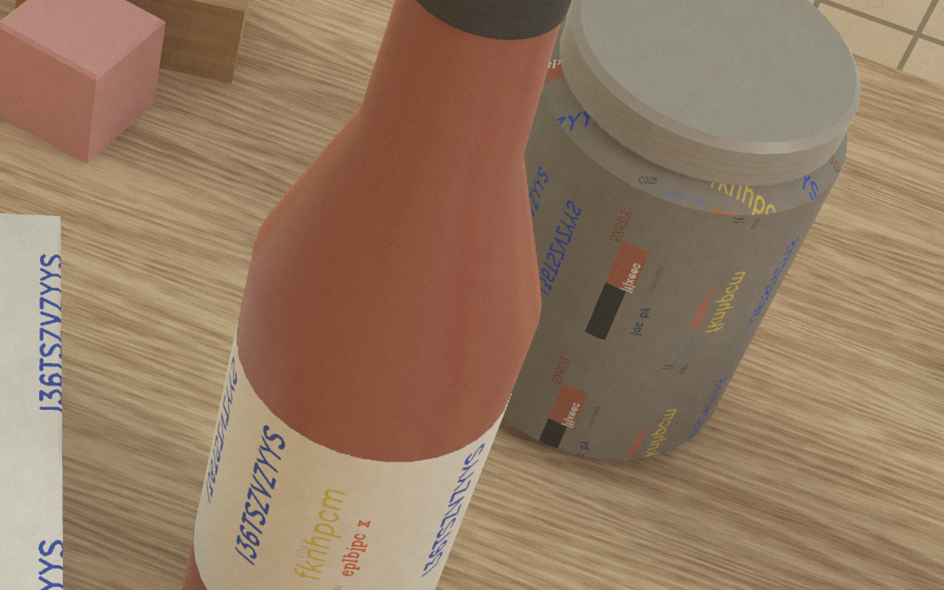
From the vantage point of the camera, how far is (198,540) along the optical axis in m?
0.425

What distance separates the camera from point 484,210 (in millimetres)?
335

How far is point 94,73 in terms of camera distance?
1.762 feet

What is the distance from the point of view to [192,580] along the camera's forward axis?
0.433 meters

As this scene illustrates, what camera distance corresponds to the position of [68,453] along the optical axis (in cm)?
48.9

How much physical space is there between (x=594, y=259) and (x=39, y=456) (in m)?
0.149

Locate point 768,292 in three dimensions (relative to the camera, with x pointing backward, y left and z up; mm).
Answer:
(-491, -80, 1)

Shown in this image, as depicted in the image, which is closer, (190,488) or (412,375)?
(412,375)

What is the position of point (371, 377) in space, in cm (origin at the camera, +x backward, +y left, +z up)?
(-34.7, 1.9, -1.6)

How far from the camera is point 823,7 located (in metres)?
0.889

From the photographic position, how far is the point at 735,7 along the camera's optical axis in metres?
0.476

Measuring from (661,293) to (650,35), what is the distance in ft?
0.218

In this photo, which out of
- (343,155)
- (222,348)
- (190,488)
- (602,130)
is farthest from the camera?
(222,348)

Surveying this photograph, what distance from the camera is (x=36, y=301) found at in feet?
1.455

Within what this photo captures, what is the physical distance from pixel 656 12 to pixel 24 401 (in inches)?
7.30

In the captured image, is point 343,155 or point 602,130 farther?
point 602,130

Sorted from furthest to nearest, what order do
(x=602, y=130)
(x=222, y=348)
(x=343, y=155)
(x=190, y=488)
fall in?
(x=222, y=348)
(x=190, y=488)
(x=602, y=130)
(x=343, y=155)

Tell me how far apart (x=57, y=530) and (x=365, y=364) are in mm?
98

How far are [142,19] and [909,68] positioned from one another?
46.8cm

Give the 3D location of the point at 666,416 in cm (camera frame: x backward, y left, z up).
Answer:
(-51.3, -5.5, -3.4)

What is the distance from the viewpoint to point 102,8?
557mm

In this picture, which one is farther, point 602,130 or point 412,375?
point 602,130

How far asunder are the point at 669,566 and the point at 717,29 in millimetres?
151
